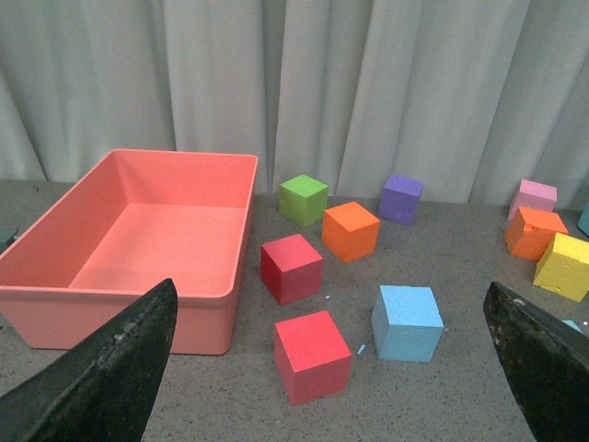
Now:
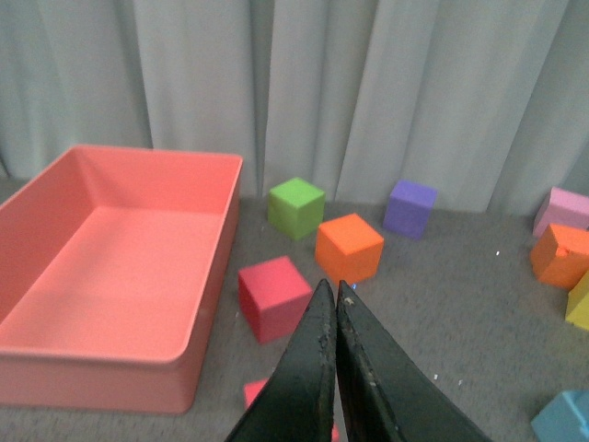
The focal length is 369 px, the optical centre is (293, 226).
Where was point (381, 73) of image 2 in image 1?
[373, 84]
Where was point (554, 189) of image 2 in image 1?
[523, 180]
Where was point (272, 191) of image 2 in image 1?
[283, 185]
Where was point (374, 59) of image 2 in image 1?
[366, 72]
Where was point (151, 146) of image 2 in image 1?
[176, 150]
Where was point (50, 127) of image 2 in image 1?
[86, 136]
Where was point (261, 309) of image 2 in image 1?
[283, 273]
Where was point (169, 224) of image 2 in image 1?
[194, 216]
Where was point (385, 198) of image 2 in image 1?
[379, 191]
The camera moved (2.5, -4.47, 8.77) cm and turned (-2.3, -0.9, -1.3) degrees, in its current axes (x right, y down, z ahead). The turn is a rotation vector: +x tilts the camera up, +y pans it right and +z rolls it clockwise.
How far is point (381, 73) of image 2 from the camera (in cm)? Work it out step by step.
In image 1: (373, 84)
Lens distortion: small
Corrected for the turn = (373, 84) rotated by (2.3, 0.9, 1.3) degrees = (384, 68)
Shift in y = 68 - 73 = -5 px, too small to triangulate
Estimated depth: about 50.9 cm
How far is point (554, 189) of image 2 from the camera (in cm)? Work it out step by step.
In image 1: (523, 180)
Lens distortion: small
Corrected for the turn = (523, 180) rotated by (2.3, 0.9, 1.3) degrees = (534, 170)
Shift in x = 534 - 554 = -20 px
Pixels from centre = 534 - 293 = 241 px
Depth = (focal length * move right - pixels from centre * move ahead) / shift = (369 * 2.5 - 241 * 8.77) / (-20) = (922.5 - 2113.57) / (-20) = -1191.07 / (-20) = 59.6 cm
